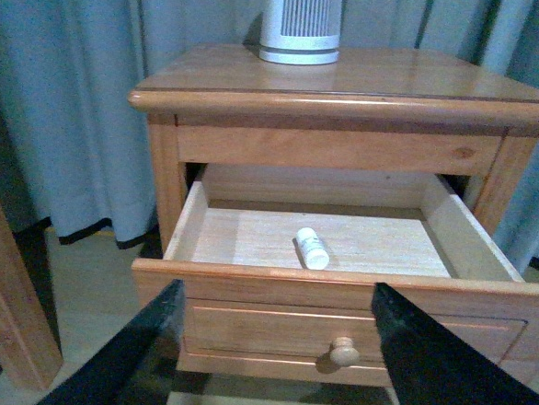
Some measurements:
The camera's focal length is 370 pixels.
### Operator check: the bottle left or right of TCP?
Right.

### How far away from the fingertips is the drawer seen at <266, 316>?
About 223 mm.

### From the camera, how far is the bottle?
About 428 mm.

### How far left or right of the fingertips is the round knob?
76 mm right.

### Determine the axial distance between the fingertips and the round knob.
About 134 mm.

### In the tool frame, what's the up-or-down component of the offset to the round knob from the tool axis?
188 mm down.

